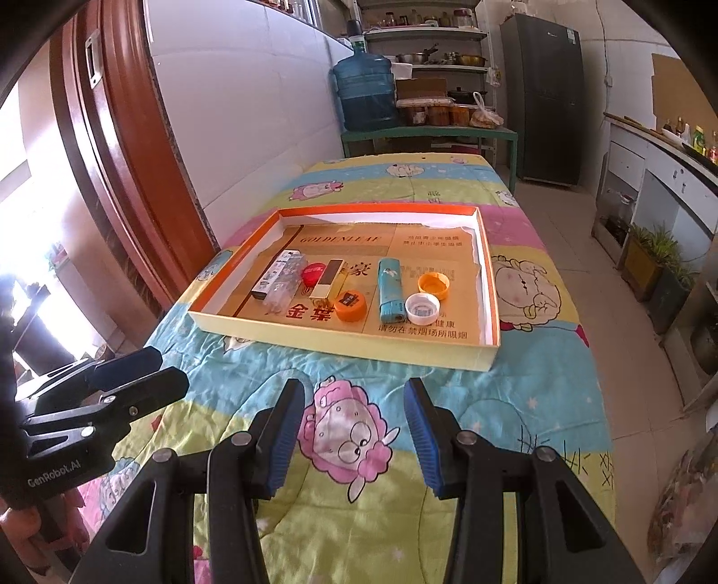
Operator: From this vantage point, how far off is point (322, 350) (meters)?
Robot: 0.233 meters
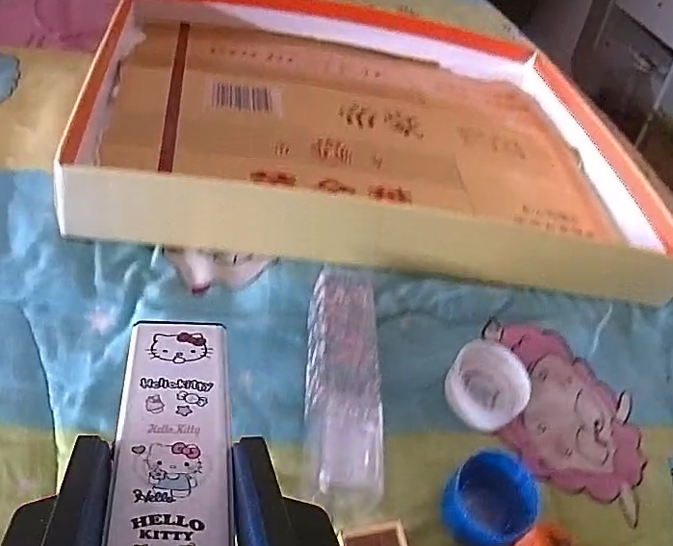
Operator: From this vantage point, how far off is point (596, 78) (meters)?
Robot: 1.671 meters
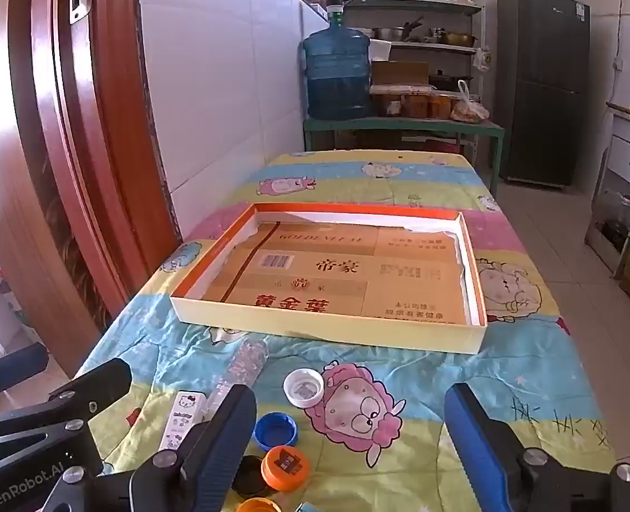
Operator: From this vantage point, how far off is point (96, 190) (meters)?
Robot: 0.381 meters
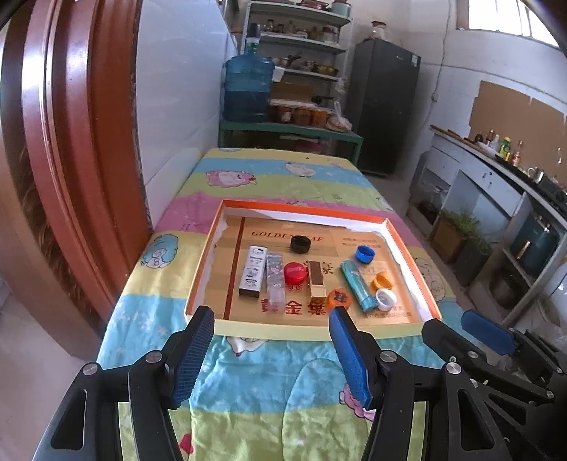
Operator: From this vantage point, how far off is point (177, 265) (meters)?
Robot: 0.287 meters
